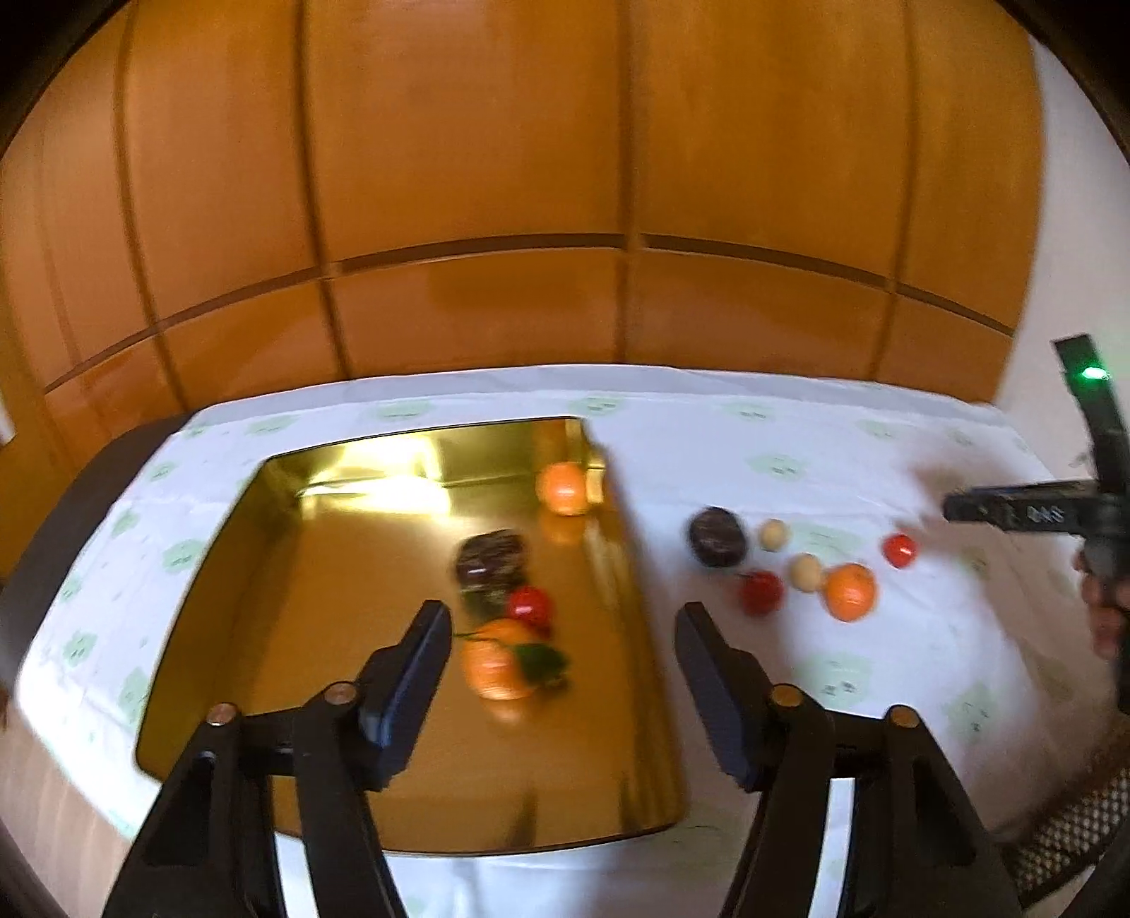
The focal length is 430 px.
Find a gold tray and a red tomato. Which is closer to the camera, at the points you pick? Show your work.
Gold tray: pixel (335, 543), depth ≈ 29.9 cm
Red tomato: pixel (527, 604), depth ≈ 23.0 cm
Depths: 23.0 < 29.9
Closer to the camera: red tomato
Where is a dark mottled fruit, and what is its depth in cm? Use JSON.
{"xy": [715, 537], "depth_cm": 27.4}
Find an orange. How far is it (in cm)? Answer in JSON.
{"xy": [849, 587], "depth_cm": 22.8}
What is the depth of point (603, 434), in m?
0.401
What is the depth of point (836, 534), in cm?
30.2
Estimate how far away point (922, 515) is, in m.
0.314
